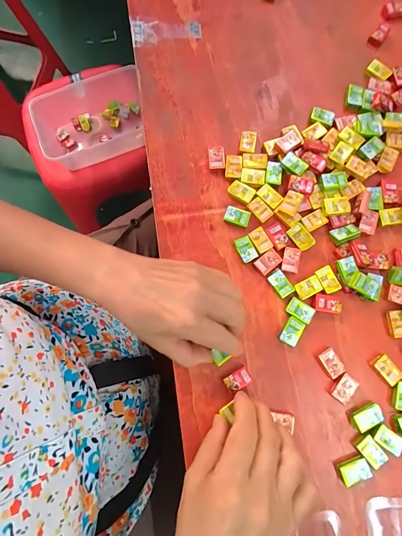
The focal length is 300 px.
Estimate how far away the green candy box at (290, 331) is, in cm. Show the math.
Endpoints: (298, 319), (285, 344)
True size ≈ 2.7 cm
Size in pixels = √((298 − 285)² + (344 − 319)²) = 28 px
Distance = focal length × true size ÷ size in pixels = 300 × 2.7 ÷ 28 = 28.9 cm
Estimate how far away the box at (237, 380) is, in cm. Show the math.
Endpoints: (226, 387), (249, 373)
True size ≈ 2.5 cm
Size in pixels = √((249 − 226)² + (387 − 373)²) = 27 px
Distance = focal length × true size ÷ size in pixels = 300 × 2.5 ÷ 27 = 27.8 cm
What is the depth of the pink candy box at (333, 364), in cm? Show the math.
Endpoints: (323, 351), (340, 375)
True size ≈ 2.8 cm
Size in pixels = √((340 − 323)² + (375 − 351)²) = 29 px
Distance = focal length × true size ÷ size in pixels = 300 × 2.8 ÷ 29 = 29.0 cm
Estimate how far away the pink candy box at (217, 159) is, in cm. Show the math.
Endpoints: (216, 146), (216, 169)
True size ≈ 2.5 cm
Size in pixels = 169 − 146 = 23 px
Distance = focal length × true size ÷ size in pixels = 300 × 2.5 ÷ 23 = 32.6 cm
